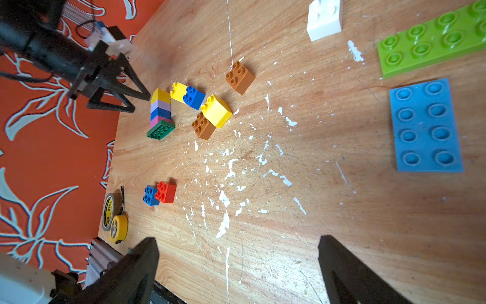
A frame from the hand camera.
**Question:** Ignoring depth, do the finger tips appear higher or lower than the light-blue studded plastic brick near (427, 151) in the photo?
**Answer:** Lower.

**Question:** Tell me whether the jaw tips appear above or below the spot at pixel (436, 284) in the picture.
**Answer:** Above.

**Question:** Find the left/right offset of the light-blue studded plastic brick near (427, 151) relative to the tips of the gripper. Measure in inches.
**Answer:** Right by 5.4 in.

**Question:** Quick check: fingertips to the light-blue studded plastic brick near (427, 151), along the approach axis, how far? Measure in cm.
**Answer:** 4.8 cm.

